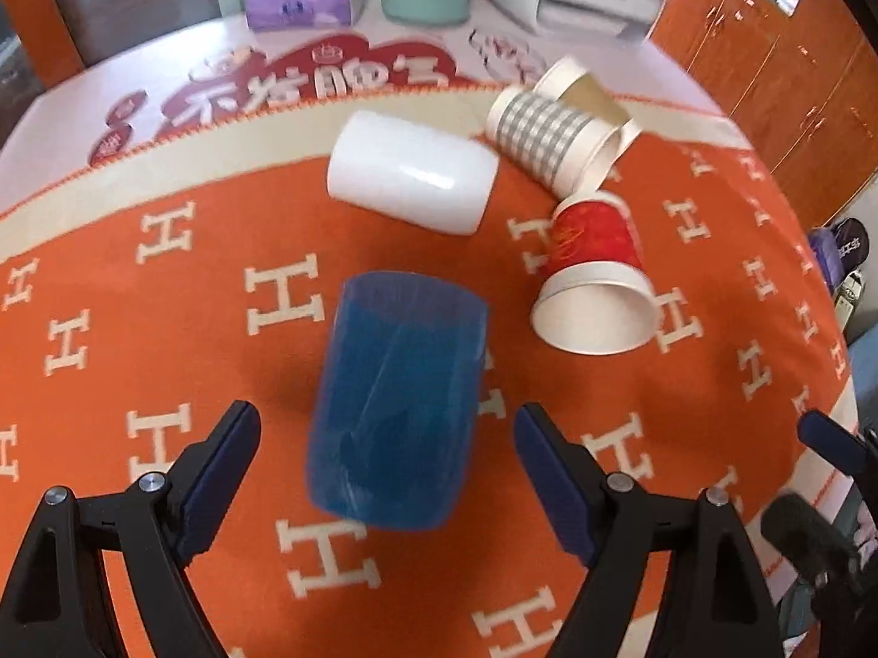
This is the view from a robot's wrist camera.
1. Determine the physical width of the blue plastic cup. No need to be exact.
3 in
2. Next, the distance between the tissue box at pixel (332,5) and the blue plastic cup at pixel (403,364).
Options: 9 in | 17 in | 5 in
17 in
